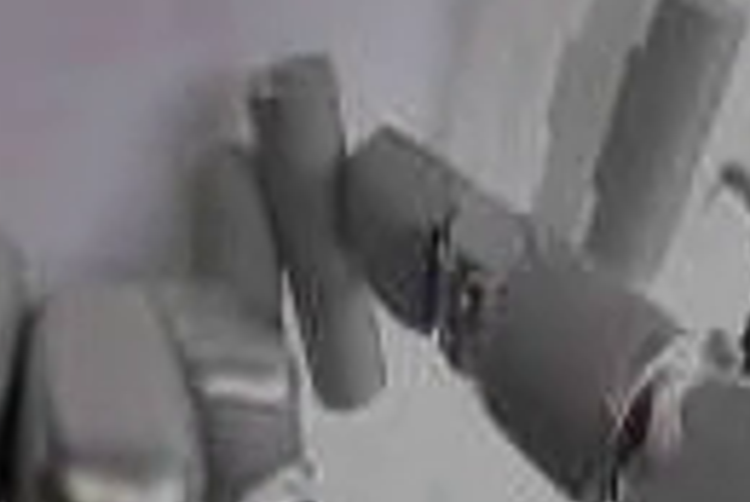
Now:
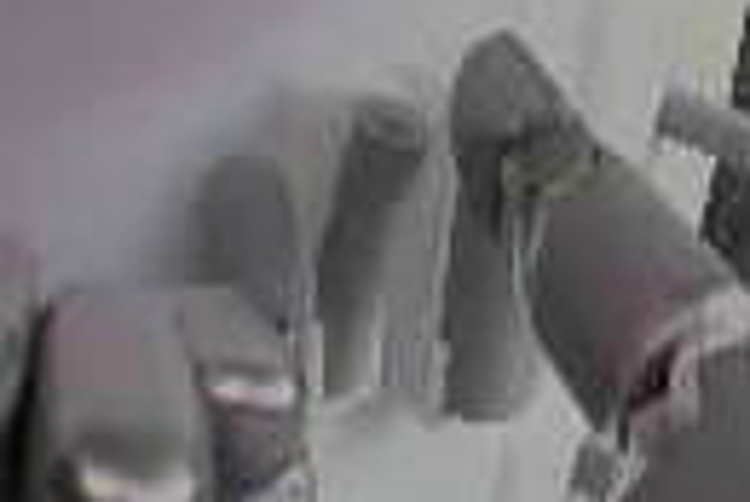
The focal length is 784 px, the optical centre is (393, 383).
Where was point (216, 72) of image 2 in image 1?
out of view
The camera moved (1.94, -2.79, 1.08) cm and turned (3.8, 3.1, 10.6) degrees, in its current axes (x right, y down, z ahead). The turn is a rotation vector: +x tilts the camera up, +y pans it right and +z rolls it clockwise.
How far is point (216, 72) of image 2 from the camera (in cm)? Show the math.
In image 1: out of view, so can't triangulate
Depth ≈ 12.5 cm
